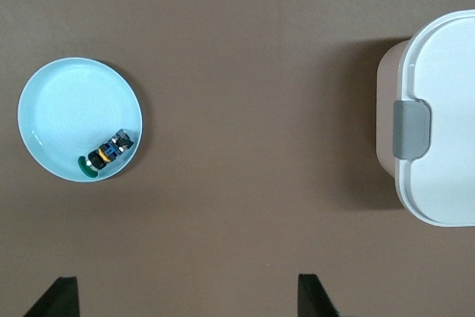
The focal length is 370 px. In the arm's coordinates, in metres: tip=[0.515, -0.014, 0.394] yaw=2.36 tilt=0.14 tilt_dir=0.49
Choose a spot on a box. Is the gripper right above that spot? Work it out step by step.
Box: at (457, 129)
Spot straight below the gripper: (217, 124)
Gap right in the picture: about 0.268 m
Gap up in the picture: about 0.017 m
Picture right, in the arm's axes = (cos(yaw), sin(yaw)) = (cos(2.36), sin(2.36)) = (-0.710, 0.704)
Picture up, in the arm's axes = (-sin(yaw), cos(yaw)) = (-0.704, -0.710)
Move = gap right * picture right + gap up * picture up = 0.268 * (-0.710, 0.704) + 0.017 * (-0.704, -0.710) = (-0.202, 0.177) m
New position = tip + move = (0.515, -0.014) + (-0.202, 0.177) = (0.313, 0.163) m
Length of the move = sqrt((-0.202)^2 + 0.177^2) = 0.269 m
Lined up (within 0.02 m)? 0.269 >= 0.02, so no
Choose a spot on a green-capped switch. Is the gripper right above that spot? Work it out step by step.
Green-capped switch: at (109, 154)
Spot straight below the gripper: (217, 124)
Gap right in the picture: about -0.154 m
Gap up in the picture: about -0.033 m
Picture right, in the arm's axes = (cos(yaw), sin(yaw)) = (cos(2.36), sin(2.36)) = (-0.710, 0.704)
Picture up, in the arm's axes = (-sin(yaw), cos(yaw)) = (-0.704, -0.710)
Move = gap right * picture right + gap up * picture up = -0.154 * (-0.710, 0.704) + (-0.033) * (-0.704, -0.710) = (0.133, -0.085) m
New position = tip + move = (0.515, -0.014) + (0.133, -0.085) = (0.648, -0.099) m
Length of the move = sqrt(0.133^2 + (-0.085)^2) = 0.158 m
Lined up (within 0.02 m)? 0.158 >= 0.02, so no
